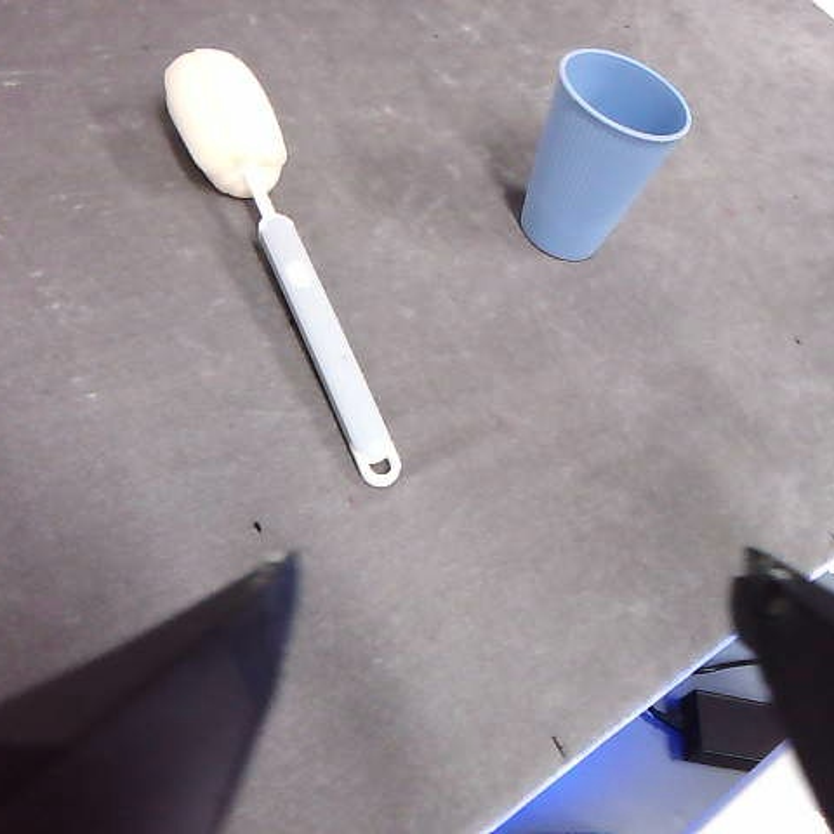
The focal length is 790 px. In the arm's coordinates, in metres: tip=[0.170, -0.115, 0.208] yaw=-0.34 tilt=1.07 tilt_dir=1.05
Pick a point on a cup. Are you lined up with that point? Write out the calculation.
Cup: pixel (617, 103)
Where the gripper would land if lowered vertically: below the image
Gap right in the image ≈ 0.103 m
Gap up in the image ≈ 0.402 m
Image right, in the arm's axes = (cos(yaw), sin(yaw)) = (cos(-0.34), sin(-0.34)) = (0.943, -0.333)
Image up, in the arm's axes = (-sin(yaw), cos(yaw)) = (0.333, 0.943)
Move = gap right · image right + gap up · image up = 0.103 · (0.943, -0.333) + 0.402 · (0.333, 0.943) = (0.231, 0.345) m
Goal = tip + move = (0.170, -0.115) + (0.231, 0.345) = (0.401, 0.230) m
Length of the move = √(0.231² + 0.345²) = 0.415 m
Lined up (within 0.02 m)? 0.415 ≥ 0.02, so no
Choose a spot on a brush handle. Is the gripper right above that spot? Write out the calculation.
Brush handle: pixel (336, 364)
Where the gripper would land if lowered vertically: below the image
Gap right in the image ≈ -0.036 m
Gap up in the image ≈ 0.206 m
Image right, in the arm's axes = (cos(yaw), sin(yaw)) = (cos(-0.34), sin(-0.34)) = (0.943, -0.333)
Image up, in the arm's axes = (-sin(yaw), cos(yaw)) = (0.333, 0.943)
Move = gap right · image right + gap up · image up = -0.036 · (0.943, -0.333) + 0.206 · (0.333, 0.943) = (0.035, 0.206) m
Goal = tip + move = (0.170, -0.115) + (0.035, 0.206) = (0.205, 0.091) m
Length of the move = √(0.035² + 0.206²) = 0.209 m
Lined up (within 0.02 m)? 0.209 ≥ 0.02, so no
